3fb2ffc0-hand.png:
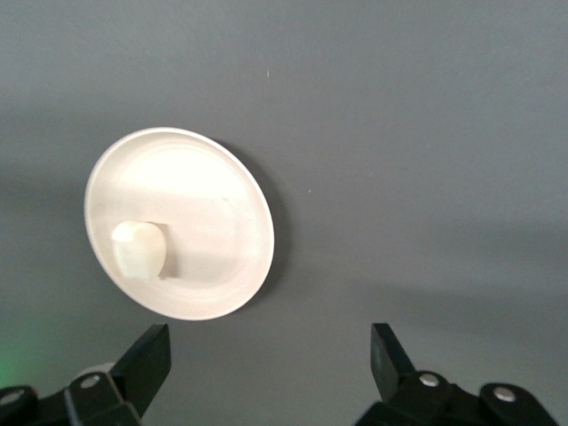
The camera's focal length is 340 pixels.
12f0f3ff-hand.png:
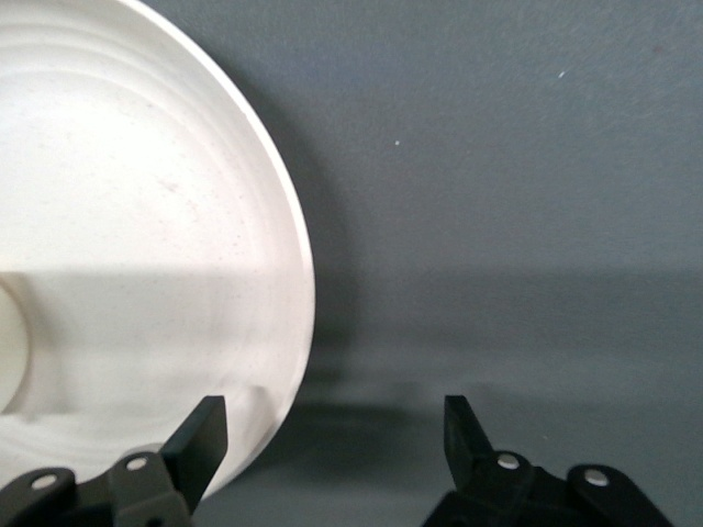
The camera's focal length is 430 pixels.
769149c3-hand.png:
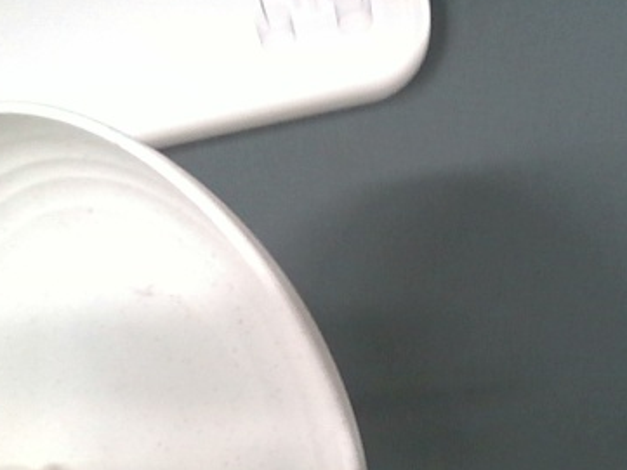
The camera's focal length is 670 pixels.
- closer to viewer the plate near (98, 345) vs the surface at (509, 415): The plate near (98, 345).
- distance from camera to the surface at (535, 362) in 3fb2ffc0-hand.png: 34.1 cm.
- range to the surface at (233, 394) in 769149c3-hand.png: 20.1 cm.
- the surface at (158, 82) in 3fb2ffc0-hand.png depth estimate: 32.8 cm.
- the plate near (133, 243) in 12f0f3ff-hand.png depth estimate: 16.4 cm.
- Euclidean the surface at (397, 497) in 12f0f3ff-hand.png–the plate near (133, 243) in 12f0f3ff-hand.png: 15.6 cm.
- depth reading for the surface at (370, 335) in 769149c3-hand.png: 36.6 cm.
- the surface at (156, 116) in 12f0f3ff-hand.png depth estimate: 15.2 cm.
